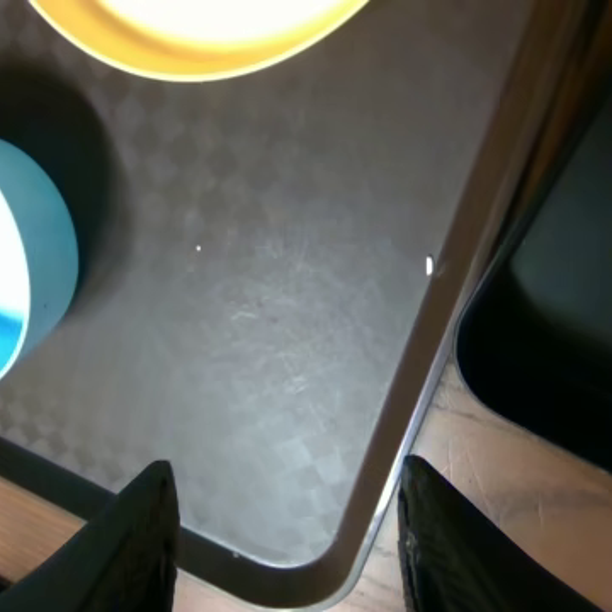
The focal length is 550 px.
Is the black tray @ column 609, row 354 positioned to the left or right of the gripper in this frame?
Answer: right
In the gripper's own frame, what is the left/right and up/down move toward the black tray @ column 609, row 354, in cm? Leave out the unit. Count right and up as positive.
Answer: (11.6, -2.5)
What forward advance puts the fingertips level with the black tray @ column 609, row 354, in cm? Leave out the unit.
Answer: 9.6
